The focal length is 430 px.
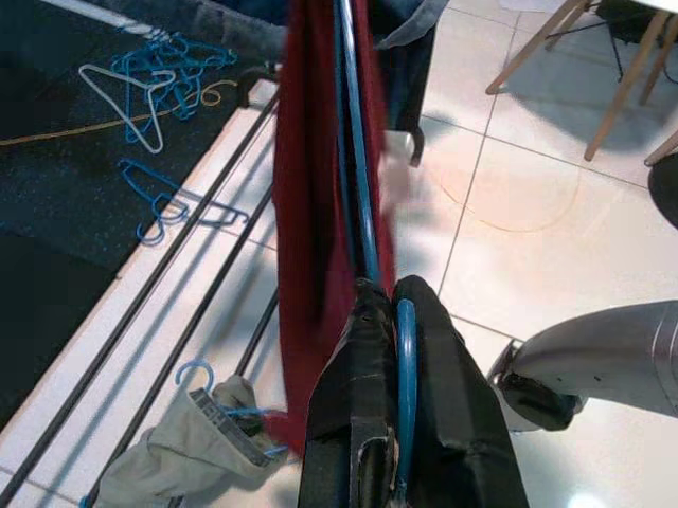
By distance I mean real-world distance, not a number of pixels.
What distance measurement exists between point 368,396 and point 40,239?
3.262ft

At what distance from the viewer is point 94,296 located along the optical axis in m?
0.81

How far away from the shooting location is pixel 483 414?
6.3 centimetres

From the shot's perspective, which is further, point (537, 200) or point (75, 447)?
point (537, 200)

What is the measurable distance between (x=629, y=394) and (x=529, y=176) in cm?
84.3

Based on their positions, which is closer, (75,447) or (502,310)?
(75,447)

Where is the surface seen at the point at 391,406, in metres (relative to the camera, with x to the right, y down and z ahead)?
(0.007, 0.023, 0.064)

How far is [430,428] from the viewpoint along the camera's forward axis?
61 mm

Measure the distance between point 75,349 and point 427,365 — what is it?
2.856 feet

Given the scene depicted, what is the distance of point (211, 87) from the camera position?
106.4 cm

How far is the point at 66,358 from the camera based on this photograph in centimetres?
75.9

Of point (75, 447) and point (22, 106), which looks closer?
point (75, 447)

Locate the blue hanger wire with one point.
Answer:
[361,160]

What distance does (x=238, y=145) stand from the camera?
0.99 metres

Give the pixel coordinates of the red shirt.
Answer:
(308, 212)

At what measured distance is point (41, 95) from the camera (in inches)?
39.46

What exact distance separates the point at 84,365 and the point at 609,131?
139.5cm

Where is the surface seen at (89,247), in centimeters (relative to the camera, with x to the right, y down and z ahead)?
(-50.8, -1.2, 85.1)

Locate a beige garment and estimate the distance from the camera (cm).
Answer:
(181, 466), 62.3 cm

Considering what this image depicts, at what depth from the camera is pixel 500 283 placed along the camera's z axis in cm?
92.1
